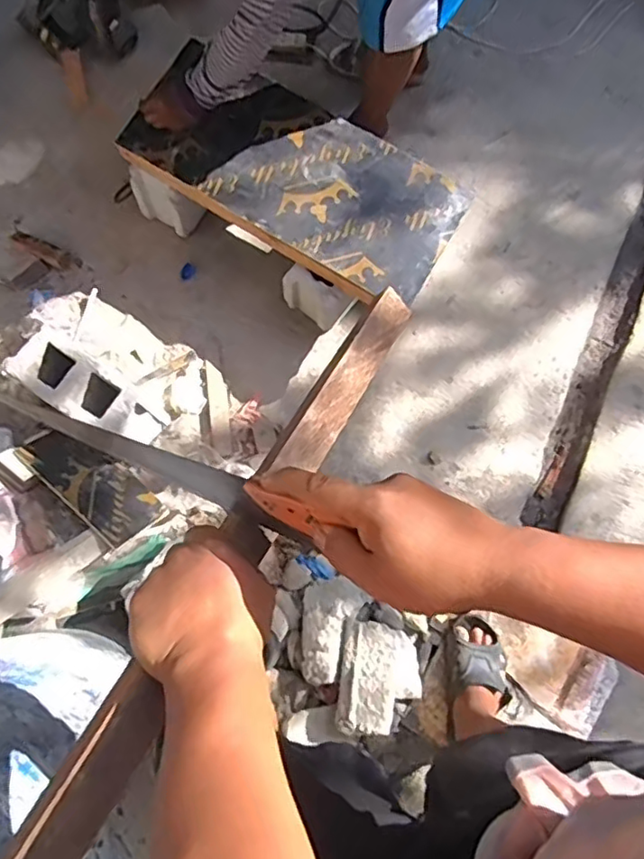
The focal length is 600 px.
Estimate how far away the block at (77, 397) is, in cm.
122.4
